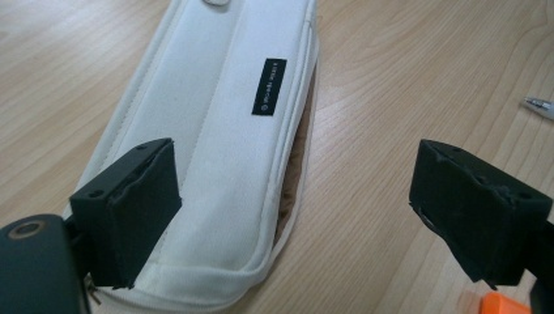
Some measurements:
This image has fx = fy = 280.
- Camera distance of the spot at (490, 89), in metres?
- around 0.225 m
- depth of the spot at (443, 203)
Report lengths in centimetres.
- around 8.4 cm
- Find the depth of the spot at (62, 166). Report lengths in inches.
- around 7.1 in
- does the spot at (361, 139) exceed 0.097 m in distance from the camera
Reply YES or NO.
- YES
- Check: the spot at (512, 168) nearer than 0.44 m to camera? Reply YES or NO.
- YES
